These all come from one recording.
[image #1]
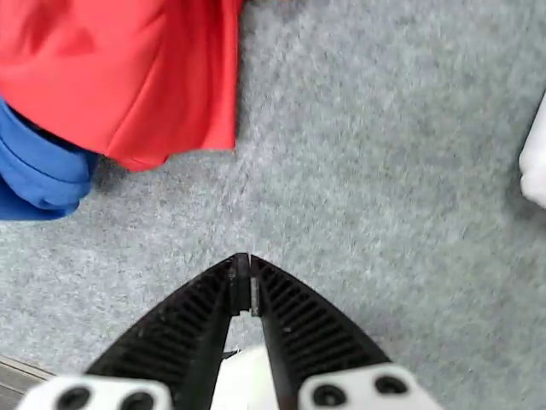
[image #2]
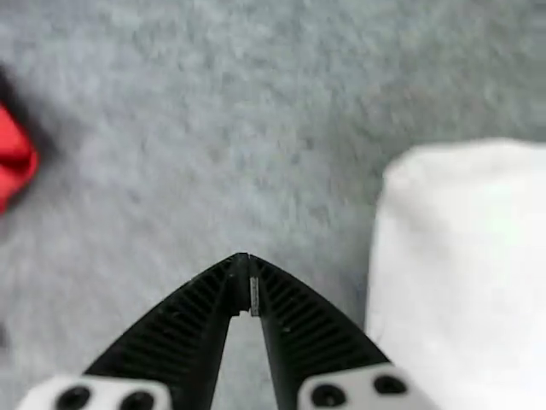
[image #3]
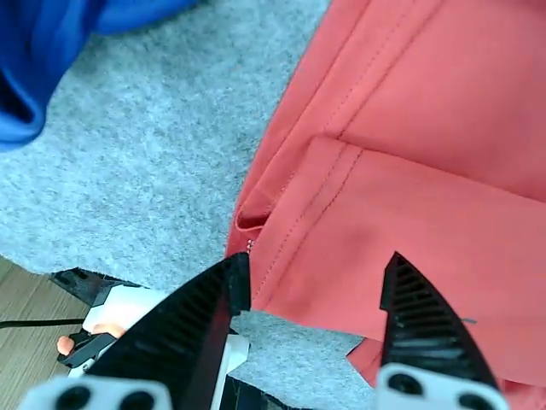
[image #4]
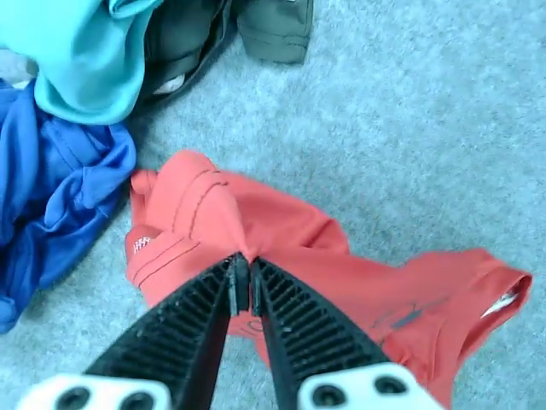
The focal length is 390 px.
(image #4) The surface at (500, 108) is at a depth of 28.8 centimetres.
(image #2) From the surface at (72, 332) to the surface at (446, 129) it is 19.7 centimetres.
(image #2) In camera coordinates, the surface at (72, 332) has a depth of 19.6 centimetres.
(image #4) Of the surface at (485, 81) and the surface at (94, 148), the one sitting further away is the surface at (485, 81).
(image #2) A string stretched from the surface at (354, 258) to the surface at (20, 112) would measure 14.8 centimetres.
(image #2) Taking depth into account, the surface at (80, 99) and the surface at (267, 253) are 9.7 centimetres apart.
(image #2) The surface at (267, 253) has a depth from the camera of 17.4 centimetres.
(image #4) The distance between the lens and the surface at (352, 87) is 28.6 centimetres.
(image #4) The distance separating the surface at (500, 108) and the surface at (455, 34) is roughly 6.4 centimetres.
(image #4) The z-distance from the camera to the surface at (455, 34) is 28.3 centimetres.
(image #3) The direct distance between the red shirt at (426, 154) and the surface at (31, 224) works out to 20.4 centimetres.
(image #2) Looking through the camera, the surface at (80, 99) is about 14.4 centimetres away.
